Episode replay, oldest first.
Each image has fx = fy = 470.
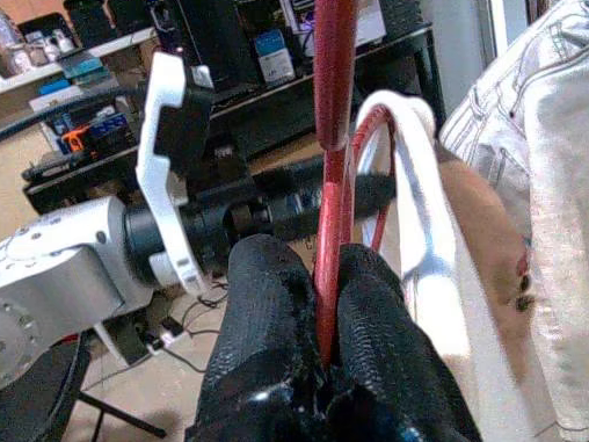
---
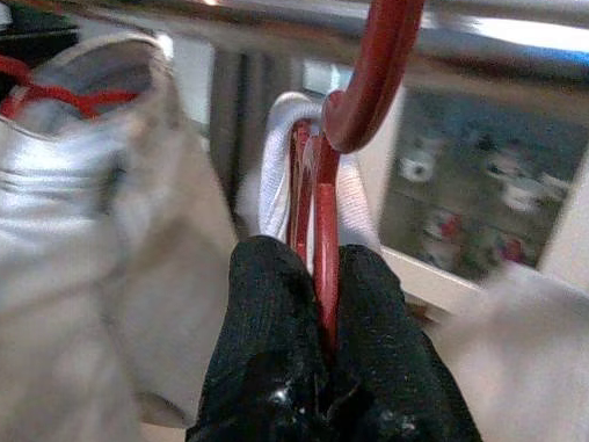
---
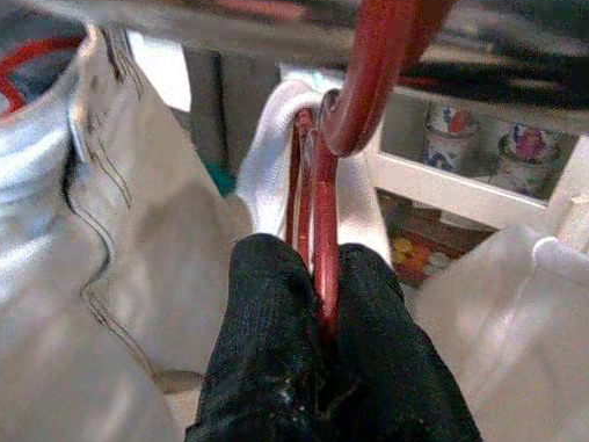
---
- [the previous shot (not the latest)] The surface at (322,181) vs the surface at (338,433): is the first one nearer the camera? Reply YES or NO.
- NO
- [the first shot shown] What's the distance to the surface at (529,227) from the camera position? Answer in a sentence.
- The z-distance from the camera to the surface at (529,227) is 57.6 cm.
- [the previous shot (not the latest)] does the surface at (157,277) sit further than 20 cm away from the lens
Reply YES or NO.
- YES
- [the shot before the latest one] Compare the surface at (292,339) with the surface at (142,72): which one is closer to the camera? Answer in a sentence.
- Between the surface at (292,339) and the surface at (142,72), the one more in the foreground is the surface at (292,339).
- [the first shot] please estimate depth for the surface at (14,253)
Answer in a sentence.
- The estimated depth of the surface at (14,253) from the camera is 21.5 cm.
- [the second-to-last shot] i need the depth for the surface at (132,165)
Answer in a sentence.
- In camera coordinates, the surface at (132,165) has a depth of 24.4 cm.
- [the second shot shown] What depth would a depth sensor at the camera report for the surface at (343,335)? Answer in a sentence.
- The surface at (343,335) appears at a camera distance of 6.9 cm.
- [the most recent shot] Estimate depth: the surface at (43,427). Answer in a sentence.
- The camera is separated from the surface at (43,427) by 23.6 cm.
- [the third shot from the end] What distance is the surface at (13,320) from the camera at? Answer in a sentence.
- By my estimate, the surface at (13,320) is 20.3 cm from the camera.
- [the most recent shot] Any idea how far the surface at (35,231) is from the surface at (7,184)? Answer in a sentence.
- The surface at (7,184) lies at a distance from the surface at (35,231) of about 2.9 cm.
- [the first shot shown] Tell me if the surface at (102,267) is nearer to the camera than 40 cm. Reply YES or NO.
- YES
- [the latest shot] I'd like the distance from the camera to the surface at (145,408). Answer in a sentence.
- The camera sees the surface at (145,408) at a depth of 30.7 cm.
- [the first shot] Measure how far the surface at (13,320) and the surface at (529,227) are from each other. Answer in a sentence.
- Between the surface at (13,320) and the surface at (529,227), the distance is 55.6 cm.
